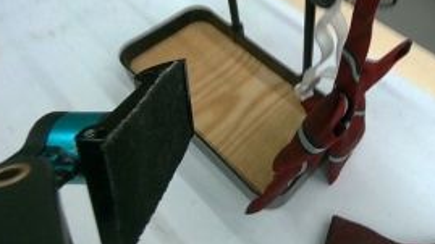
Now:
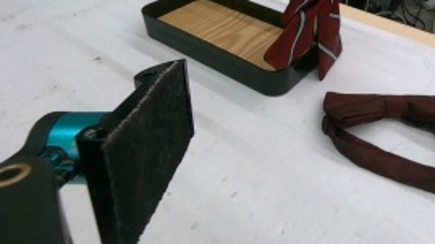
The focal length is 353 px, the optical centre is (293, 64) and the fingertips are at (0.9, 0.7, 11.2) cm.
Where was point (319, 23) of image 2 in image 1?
[333, 136]
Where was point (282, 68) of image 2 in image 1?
[277, 196]
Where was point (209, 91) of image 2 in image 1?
[189, 190]
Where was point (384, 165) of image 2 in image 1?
out of view
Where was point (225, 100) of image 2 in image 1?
[207, 211]
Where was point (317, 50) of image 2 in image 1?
[328, 160]
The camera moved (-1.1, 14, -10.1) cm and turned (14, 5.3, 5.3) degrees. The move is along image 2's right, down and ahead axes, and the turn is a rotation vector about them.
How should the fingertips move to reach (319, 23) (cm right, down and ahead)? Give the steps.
In image 1: (333, 136)
Lens distortion: small
With the camera's turn undone = (333, 136) rotated by (-14, -5.3, -5.3) degrees = (313, 229)
Parallax in y = 229 − 23 = 206 px
Pixels from centre = 229 − 64 = 165 px
Depth = (focal length × move down − pixels from centre × move ahead) / parallax = (353 × 14 − 165 × (-10.1)) / 206 = (4942 − (-1666.5)) / 206 = 6608.5 / 206 = 32.1 cm
Right of the camera = (x − centre x) × depth / focal length = (319 − 293) × 32.1 / 353 = 2.4 cm
Down from the camera = (y − centre y) × depth / focal length = (23 − 64) × 32.1 / 353 = -3.7 cm
From the fingertips = (right, down, depth) − fingertips = (2.4, -3.7, 32.1) − (0.9, 0.7, 11.2) = (1.5, -4.4, 20.9) cm
Between the fingers? no
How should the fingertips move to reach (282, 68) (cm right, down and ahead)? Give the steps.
In image 1: (277, 196)
Lens distortion: small
With the camera's turn undone = (277, 196) rotated by (-14, -5.3, -5.3) degrees = (258, 311)
Parallax in y = 311 − 68 = 243 px
Pixels from centre = 311 − 64 = 247 px
Depth = (focal length × move down − pixels from centre × move ahead) / parallax = (353 × 14 − 247 × (-10.1)) / 243 = (4942 − (-2494.7)) / 243 = 7436.7 / 243 = 30.6 cm
Right of the camera = (x − centre x) × depth / focal length = (282 − 293) × 30.6 / 353 = -1.0 cm
Down from the camera = (y − centre y) × depth / focal length = (68 − 64) × 30.6 / 353 = 0.3 cm
From the fingertips = (right, down, depth) − fingertips = (-1.0, 0.3, 30.6) − (0.9, 0.7, 11.2) = (-1.9, -0.4, 19.4) cm
Between the fingers? no
